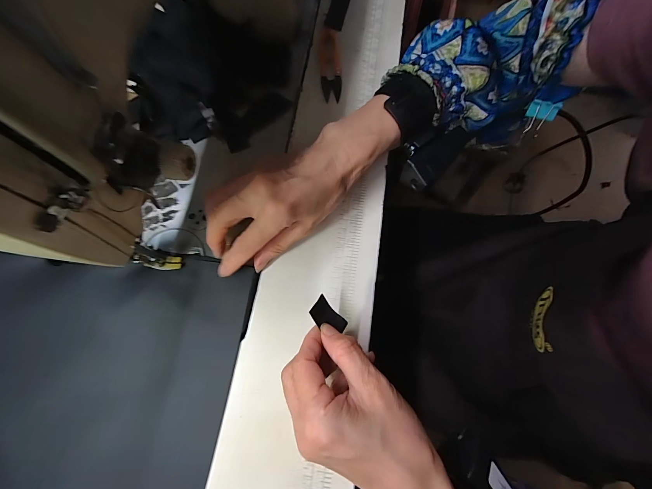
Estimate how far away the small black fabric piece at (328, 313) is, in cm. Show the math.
Opposite edges: (315, 303), (342, 333)
Real span ≈ 3.3 cm
Span in pixels = √((342 − 315)² + (333 − 303)²) = 40 px
Focal length ≈ 290 px
Distance from the camera = focal length × real span ÷ span in pixels = 290 × 3.3 ÷ 40 = 23.9 cm
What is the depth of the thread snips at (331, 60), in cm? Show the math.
Opposite edges: (330, 28), (336, 101)
Real span ≈ 8.8 cm
Span in pixels = √((336 − 330)² + (101 − 28)²) = 73 px
Distance from the camera = focal length × real span ÷ span in pixels = 290 × 8.8 ÷ 73 = 35.0 cm
